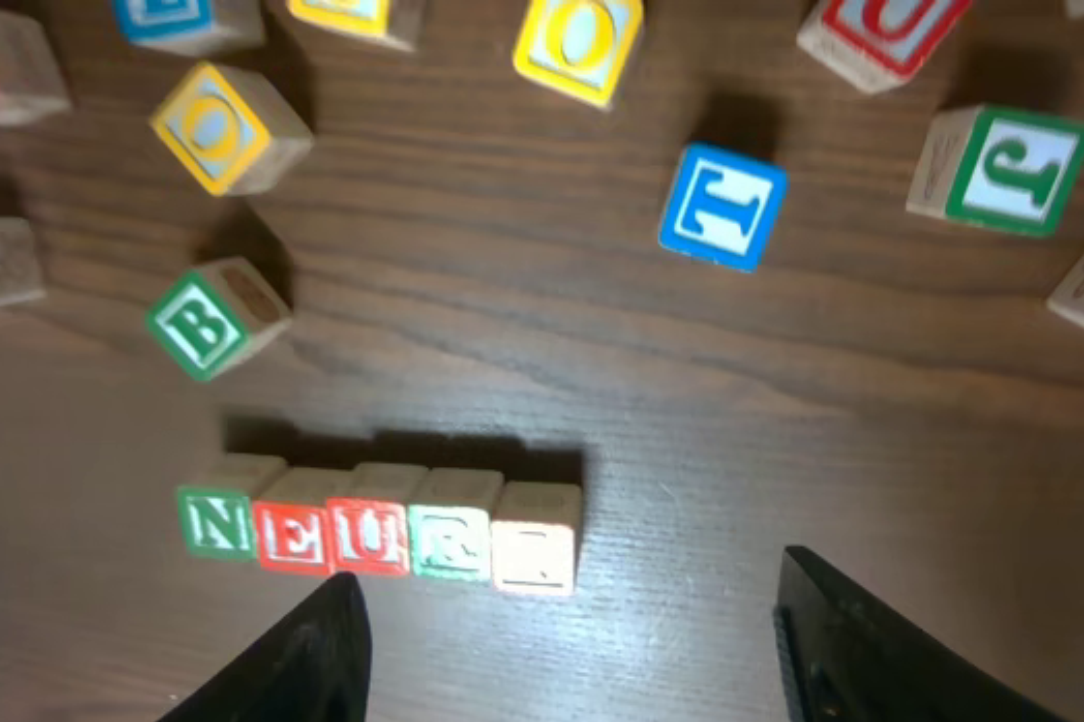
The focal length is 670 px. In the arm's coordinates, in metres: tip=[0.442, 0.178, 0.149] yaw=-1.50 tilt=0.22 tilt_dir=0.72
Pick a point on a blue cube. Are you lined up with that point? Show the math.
Blue cube: pixel (727, 197)
Spot straight below the gripper: (612, 359)
Error right in the image ≈ 0.033 m
Error up in the image ≈ 0.058 m
Image right, in the arm's axes = (cos(yaw), sin(yaw)) = (cos(-1.50), sin(-1.50)) = (0.071, -0.997)
Image up, in the arm's axes = (-sin(yaw), cos(yaw)) = (0.997, 0.071)
Move = error right × image right + error up × image up = 0.033 × (0.071, -0.997) + 0.058 × (0.997, 0.071) = (0.060, -0.029) m
New position = tip + move = (0.442, 0.178) + (0.060, -0.029) = (0.502, 0.149) m
Length of the move = √(0.060² + (-0.029)²) = 0.067 m
Lined up (within 0.02 m)? 0.067 ≥ 0.02, so no
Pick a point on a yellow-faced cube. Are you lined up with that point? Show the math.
Yellow-faced cube: pixel (230, 127)
Spot straight below the gripper: (612, 359)
Error right in the image ≈ -0.118 m
Error up in the image ≈ 0.079 m
Image right, in the arm's axes = (cos(yaw), sin(yaw)) = (cos(-1.50), sin(-1.50)) = (0.071, -0.997)
Image up, in the arm's axes = (-sin(yaw), cos(yaw)) = (0.997, 0.071)
Move = error right × image right + error up × image up = -0.118 × (0.071, -0.997) + 0.079 × (0.997, 0.071) = (0.070, 0.123) m
New position = tip + move = (0.442, 0.178) + (0.070, 0.123) = (0.512, 0.301) m
Length of the move = √(0.070² + 0.123²) = 0.142 m
Lined up (within 0.02 m)? 0.142 ≥ 0.02, so no
